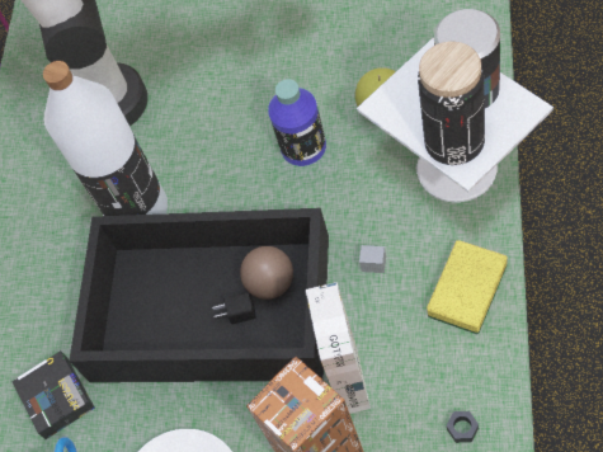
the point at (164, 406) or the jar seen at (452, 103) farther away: point at (164, 406)
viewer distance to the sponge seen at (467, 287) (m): 1.29
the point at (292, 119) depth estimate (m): 1.36
